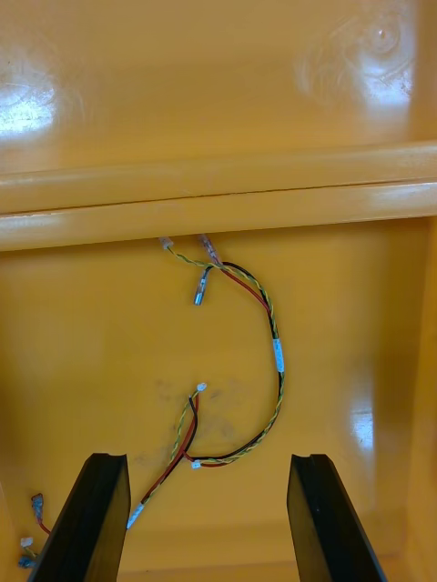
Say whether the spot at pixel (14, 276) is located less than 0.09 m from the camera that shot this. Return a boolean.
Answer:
false
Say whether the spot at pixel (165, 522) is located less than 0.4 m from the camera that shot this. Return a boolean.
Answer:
true
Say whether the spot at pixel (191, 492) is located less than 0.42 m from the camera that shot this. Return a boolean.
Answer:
true
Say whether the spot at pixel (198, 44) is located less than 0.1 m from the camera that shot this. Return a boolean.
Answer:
false
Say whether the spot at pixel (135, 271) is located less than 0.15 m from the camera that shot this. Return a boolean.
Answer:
false
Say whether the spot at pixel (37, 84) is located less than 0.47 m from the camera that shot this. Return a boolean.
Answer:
true
